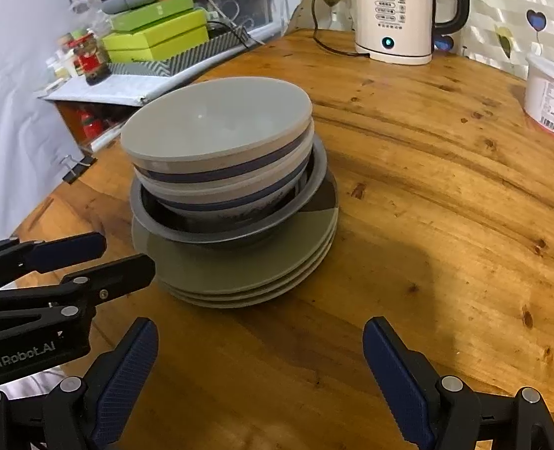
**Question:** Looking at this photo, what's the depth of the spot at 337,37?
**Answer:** 21.9 inches

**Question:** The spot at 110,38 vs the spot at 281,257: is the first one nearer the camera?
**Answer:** no

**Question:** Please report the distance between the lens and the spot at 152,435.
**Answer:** 5.5 inches

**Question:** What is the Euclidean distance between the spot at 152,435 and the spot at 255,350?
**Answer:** 3.4 inches

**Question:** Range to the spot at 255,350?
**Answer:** 6.8 inches

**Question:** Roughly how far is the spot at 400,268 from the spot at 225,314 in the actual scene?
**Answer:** 4.8 inches

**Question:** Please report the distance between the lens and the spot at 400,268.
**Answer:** 7.7 inches

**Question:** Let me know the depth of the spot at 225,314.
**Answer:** 7.5 inches

